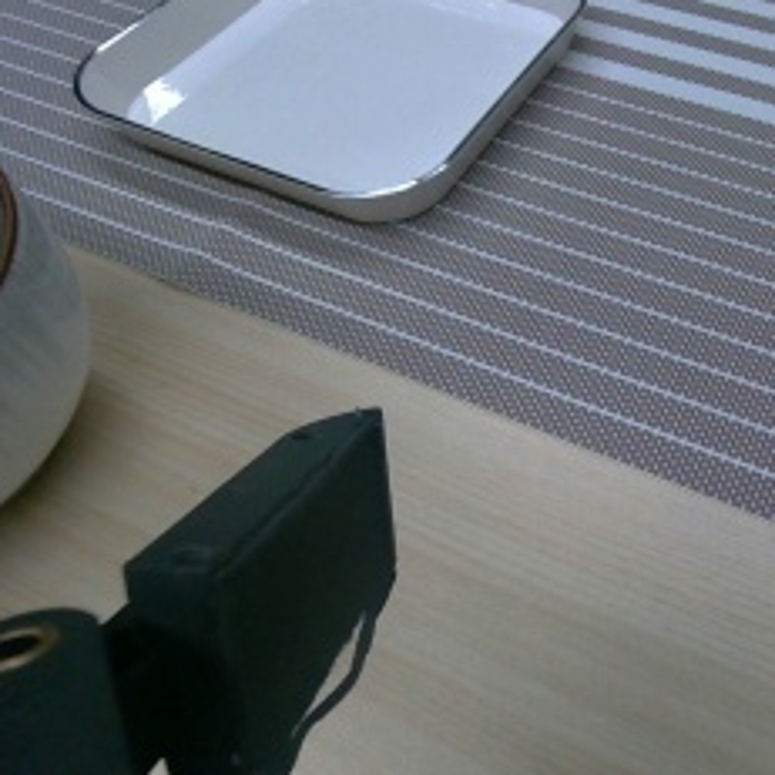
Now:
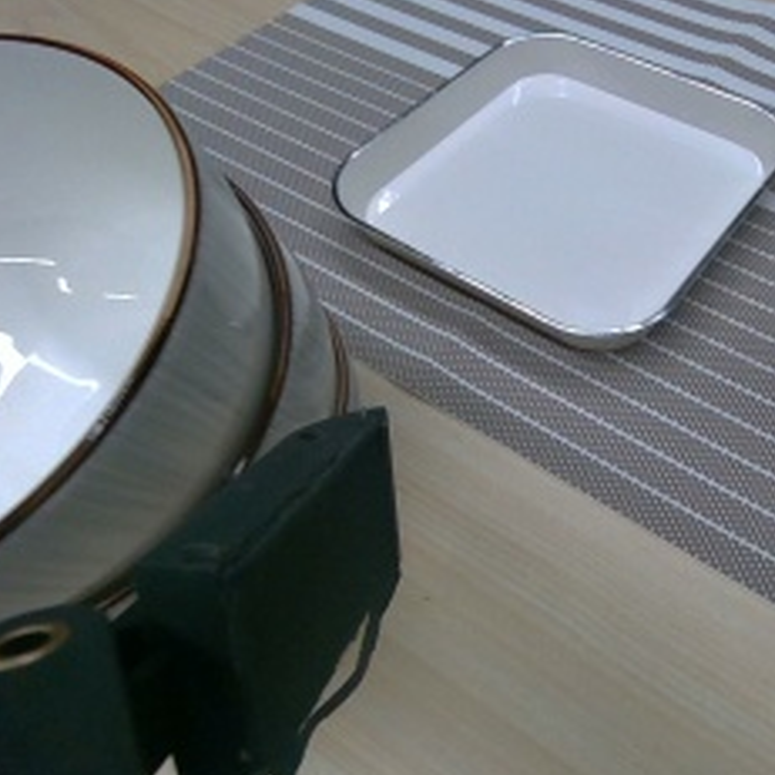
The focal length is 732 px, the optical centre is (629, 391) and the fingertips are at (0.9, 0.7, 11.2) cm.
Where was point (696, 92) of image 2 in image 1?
out of view
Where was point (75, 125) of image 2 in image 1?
out of view
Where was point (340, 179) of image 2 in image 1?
[83, 79]
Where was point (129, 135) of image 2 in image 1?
out of view
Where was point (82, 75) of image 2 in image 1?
out of view
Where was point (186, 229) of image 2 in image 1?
out of view
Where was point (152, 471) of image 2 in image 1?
out of view
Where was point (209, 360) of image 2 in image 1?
out of view
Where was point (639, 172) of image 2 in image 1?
[428, 47]
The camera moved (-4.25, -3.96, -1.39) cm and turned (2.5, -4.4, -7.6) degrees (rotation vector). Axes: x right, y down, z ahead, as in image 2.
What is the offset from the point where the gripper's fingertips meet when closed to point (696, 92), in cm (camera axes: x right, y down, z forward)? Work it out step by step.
Same point in image 1: out of view, so can't triangulate
Estimated depth: about 33.0 cm
Right of the camera = (x - centre x) * depth / focal length = (696 - 629) * 33.0 / 732 = 3.0 cm
Down from the camera = (y - centre y) * depth / focal length = (92 - 391) * 33.0 / 732 = -13.5 cm
Offset = (right, down, depth) - fingertips = (3.0, -13.5, 33.0) - (0.9, 0.7, 11.2) = (2.1, -14.2, 21.8) cm
Between the fingers? no
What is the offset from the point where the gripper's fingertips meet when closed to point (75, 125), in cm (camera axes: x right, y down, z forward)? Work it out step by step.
Same point in image 1: out of view, so can't triangulate
Estimated depth: about 13.7 cm
Right of the camera = (x - centre x) * depth / focal length = (75 - 629) * 13.7 / 732 = -10.4 cm
Down from the camera = (y - centre y) * depth / focal length = (125 - 391) * 13.7 / 732 = -5.0 cm
Offset = (right, down, depth) - fingertips = (-10.4, -5.0, 13.7) - (0.9, 0.7, 11.2) = (-11.3, -5.7, 2.5) cm
Between the fingers? no
